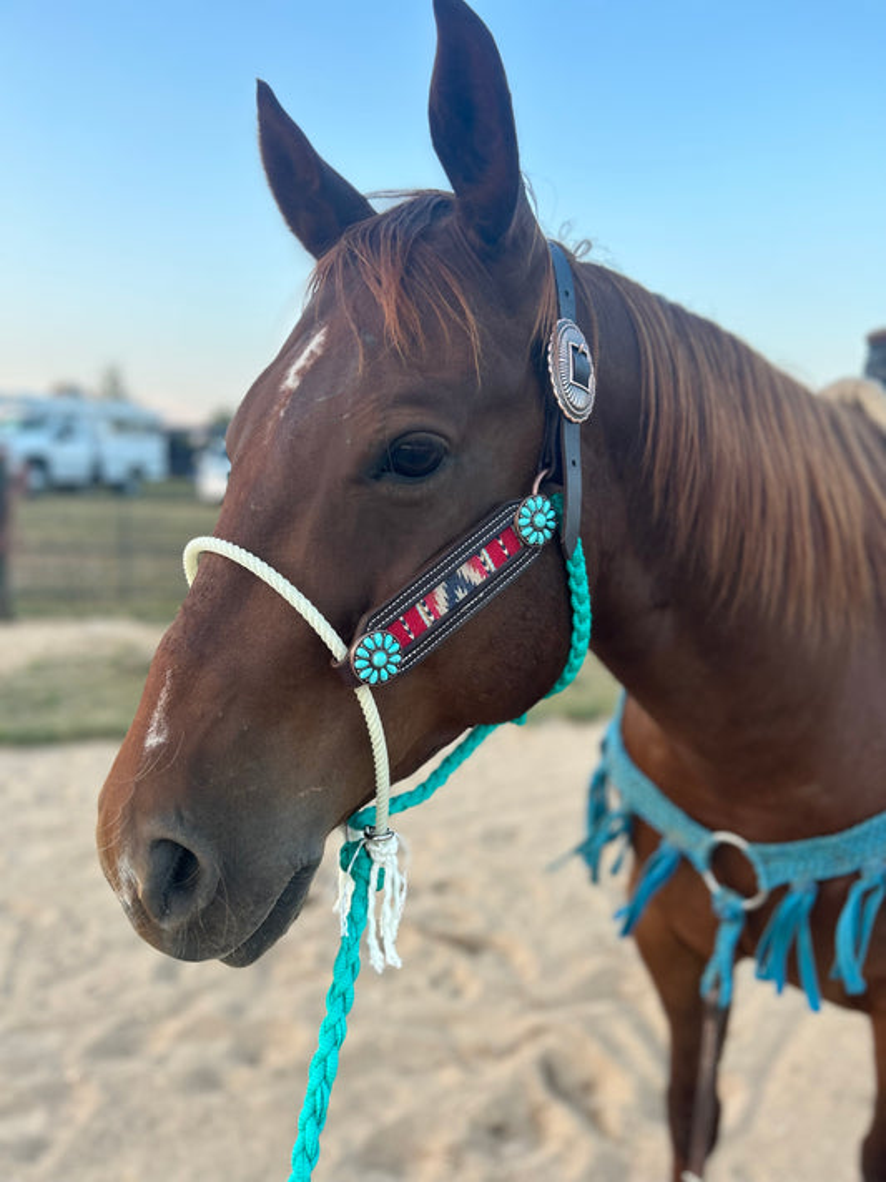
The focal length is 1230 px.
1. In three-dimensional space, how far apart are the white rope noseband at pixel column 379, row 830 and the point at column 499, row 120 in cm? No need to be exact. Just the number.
47
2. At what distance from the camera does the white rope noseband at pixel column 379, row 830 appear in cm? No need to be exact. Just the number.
82
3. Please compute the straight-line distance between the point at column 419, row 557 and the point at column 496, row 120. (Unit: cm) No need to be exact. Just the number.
28
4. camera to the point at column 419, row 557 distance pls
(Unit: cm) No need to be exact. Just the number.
78
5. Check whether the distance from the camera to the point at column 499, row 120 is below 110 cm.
Yes
